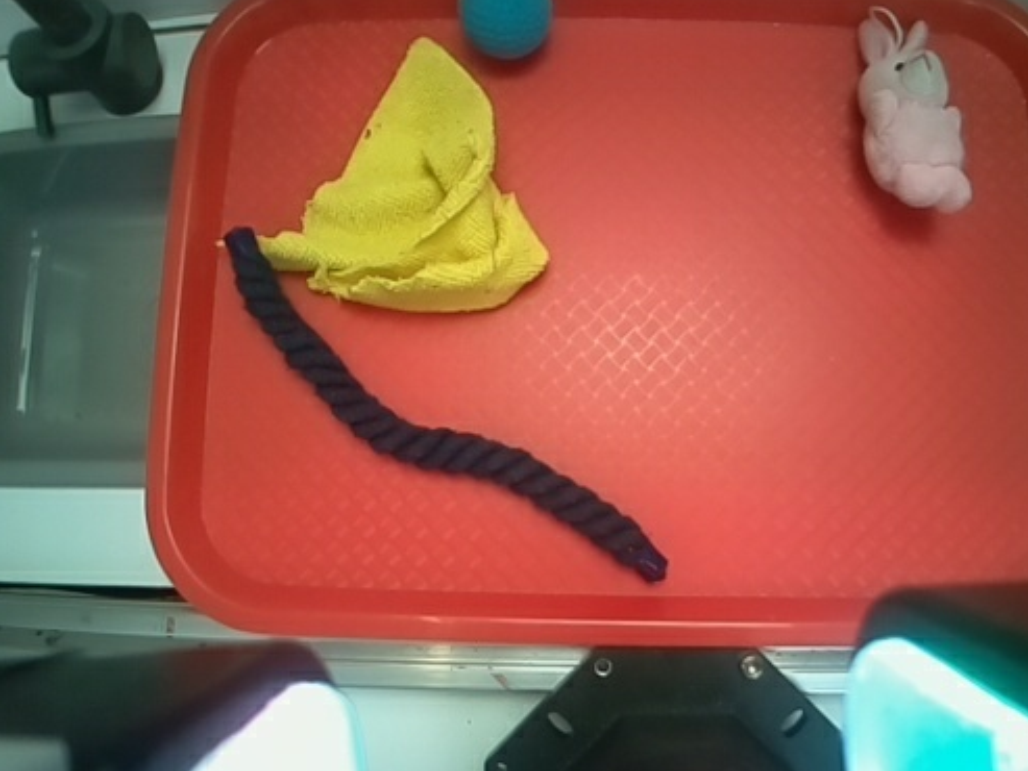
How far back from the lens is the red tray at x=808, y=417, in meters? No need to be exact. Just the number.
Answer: 0.29
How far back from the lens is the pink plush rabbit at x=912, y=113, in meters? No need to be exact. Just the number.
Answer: 0.27
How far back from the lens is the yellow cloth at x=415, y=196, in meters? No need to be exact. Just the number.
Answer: 0.28
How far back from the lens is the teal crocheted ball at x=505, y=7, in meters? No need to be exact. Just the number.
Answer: 0.28
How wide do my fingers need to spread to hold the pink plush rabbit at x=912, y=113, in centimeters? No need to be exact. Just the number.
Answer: 4
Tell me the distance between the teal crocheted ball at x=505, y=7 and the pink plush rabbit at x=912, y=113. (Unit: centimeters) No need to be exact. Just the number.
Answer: 17
